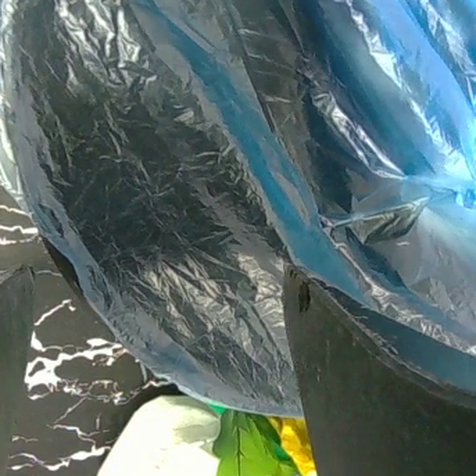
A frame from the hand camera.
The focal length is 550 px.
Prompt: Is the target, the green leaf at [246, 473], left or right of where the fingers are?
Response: right

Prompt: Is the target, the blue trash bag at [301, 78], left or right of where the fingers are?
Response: right

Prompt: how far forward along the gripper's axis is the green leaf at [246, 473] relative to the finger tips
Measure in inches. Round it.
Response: 1

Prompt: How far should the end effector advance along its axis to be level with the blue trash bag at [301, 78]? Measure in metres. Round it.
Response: 0.05

